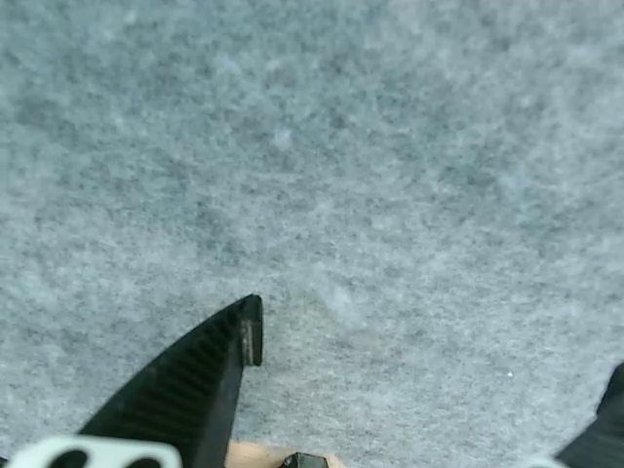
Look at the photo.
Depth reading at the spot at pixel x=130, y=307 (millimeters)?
143 millimetres
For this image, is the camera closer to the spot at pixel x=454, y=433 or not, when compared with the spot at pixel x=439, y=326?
no
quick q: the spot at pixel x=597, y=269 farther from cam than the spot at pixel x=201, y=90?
yes
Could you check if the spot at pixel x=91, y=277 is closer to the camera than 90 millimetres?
no
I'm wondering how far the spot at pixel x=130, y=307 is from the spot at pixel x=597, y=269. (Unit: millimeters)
142 millimetres
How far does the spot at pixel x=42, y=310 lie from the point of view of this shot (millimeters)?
145 millimetres
